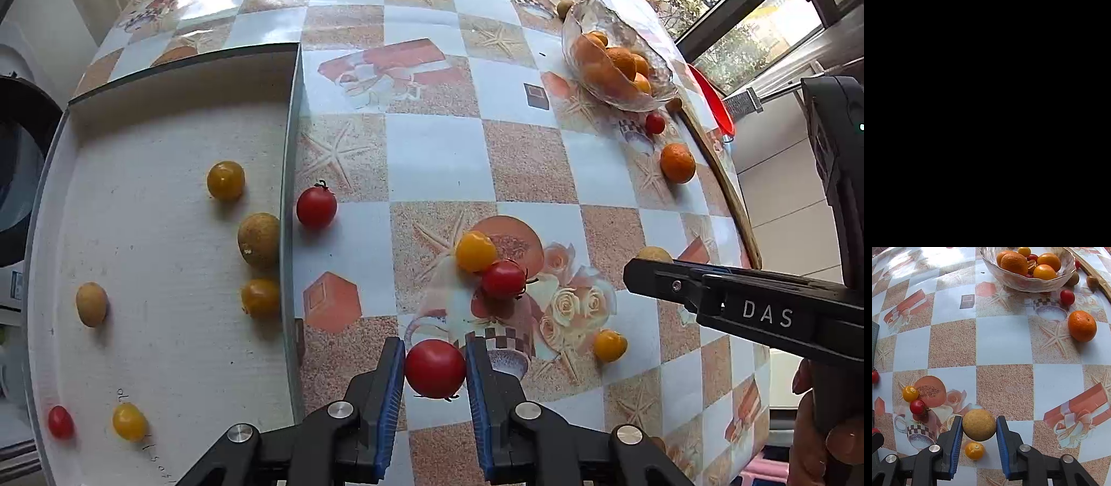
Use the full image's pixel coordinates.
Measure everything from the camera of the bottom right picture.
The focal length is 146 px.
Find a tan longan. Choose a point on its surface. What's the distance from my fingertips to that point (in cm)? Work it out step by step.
Where the fingertips would meet: pixel (979, 424), depth ≈ 12.9 cm
Tan longan: pixel (979, 427), depth ≈ 10.1 cm
Ahead = object depth − fingertip depth = 10.1 − 12.9 = -2.8 cm
Right of the fingertips ≈ 0.0 cm
Down from the fingertips ≈ -0.6 cm
Distance = √(ahead² + right² + down²) = √((-2.8)² + 0.0² + (-0.6)²) = 2.9 cm
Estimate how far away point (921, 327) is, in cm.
19.2
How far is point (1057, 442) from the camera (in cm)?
14.5
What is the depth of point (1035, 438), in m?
0.15
